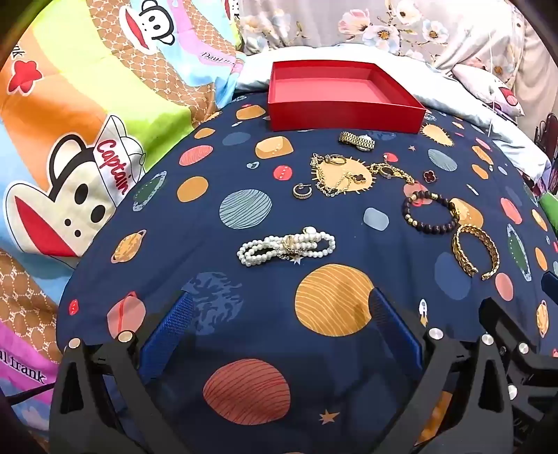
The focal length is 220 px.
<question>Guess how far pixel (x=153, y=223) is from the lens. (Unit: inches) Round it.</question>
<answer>Roughly 7 inches.</answer>
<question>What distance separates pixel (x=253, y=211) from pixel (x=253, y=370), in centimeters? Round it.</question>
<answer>roughly 13 centimeters</answer>
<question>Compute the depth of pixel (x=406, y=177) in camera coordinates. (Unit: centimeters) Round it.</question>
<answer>It's 20 centimeters away.</answer>
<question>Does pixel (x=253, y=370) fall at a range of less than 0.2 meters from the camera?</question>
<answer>Yes</answer>
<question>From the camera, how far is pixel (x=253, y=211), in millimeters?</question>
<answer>Close to 186 millimeters.</answer>
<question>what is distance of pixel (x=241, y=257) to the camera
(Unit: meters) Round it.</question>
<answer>Roughly 0.15 meters from the viewpoint.</answer>
